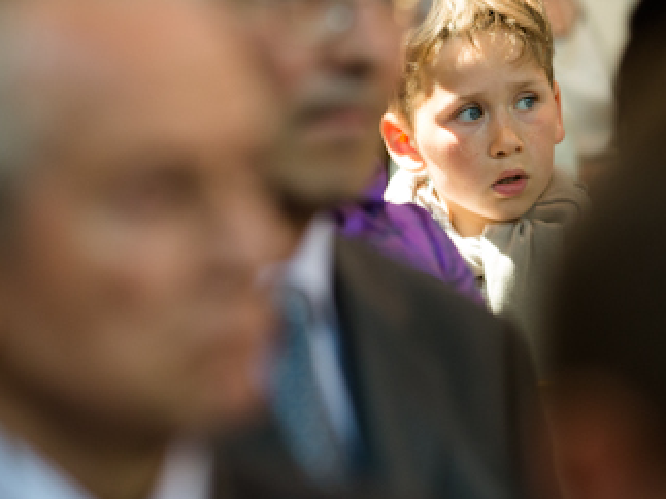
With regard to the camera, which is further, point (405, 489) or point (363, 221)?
point (363, 221)

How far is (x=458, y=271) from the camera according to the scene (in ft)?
17.0

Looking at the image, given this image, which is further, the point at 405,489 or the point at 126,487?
the point at 405,489

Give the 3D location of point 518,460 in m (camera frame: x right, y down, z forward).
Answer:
(0.21, 0.23, 3.91)

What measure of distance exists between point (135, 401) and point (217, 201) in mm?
166

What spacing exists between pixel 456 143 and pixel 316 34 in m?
2.36

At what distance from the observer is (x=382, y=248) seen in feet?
16.2

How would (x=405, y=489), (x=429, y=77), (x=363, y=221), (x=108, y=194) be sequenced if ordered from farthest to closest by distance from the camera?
(x=429, y=77), (x=363, y=221), (x=405, y=489), (x=108, y=194)

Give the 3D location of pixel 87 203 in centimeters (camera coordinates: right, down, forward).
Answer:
(-19, -3, 267)

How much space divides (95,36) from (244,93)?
167 millimetres

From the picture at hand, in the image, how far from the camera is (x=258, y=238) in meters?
2.76

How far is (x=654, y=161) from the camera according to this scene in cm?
160

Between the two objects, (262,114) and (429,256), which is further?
(429,256)

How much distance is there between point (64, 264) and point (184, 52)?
191 millimetres

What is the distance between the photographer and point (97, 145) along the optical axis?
8.76 ft

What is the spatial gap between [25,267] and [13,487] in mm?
176

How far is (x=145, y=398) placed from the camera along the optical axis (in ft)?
8.93

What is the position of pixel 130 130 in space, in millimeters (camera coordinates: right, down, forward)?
(-152, -89, 2664)

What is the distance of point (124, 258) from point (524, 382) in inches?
55.8

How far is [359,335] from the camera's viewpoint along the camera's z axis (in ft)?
12.4

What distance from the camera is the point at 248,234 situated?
8.95 feet

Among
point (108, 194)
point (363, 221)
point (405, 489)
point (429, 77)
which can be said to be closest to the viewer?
point (108, 194)

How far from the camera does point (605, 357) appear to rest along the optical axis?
1558mm
